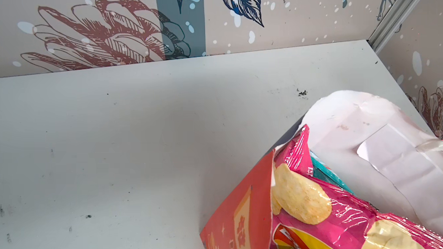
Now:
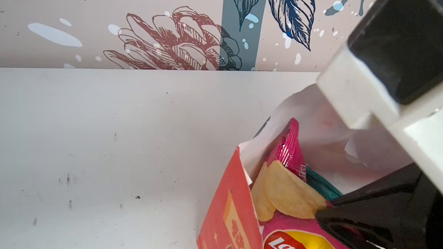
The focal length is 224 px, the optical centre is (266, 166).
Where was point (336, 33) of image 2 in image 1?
[288, 5]
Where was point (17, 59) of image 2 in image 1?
out of view
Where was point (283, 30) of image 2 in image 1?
[229, 7]
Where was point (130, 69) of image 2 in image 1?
[59, 72]
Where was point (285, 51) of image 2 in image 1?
[237, 30]
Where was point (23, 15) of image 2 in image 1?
out of view
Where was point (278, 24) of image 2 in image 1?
[222, 1]
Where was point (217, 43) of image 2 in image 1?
[157, 29]
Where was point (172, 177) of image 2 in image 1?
[126, 188]
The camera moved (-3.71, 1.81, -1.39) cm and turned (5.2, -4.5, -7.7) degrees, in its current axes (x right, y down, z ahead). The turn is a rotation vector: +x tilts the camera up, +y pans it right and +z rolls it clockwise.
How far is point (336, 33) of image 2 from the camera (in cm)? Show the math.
Same point in image 1: (288, 5)
Lens distortion: small, but non-square pixels can throw off triangulation
Depth by eye ~ 54.9 cm
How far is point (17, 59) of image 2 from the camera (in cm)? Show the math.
Same point in image 1: out of view, so can't triangulate
Depth by eye ~ 38.7 cm
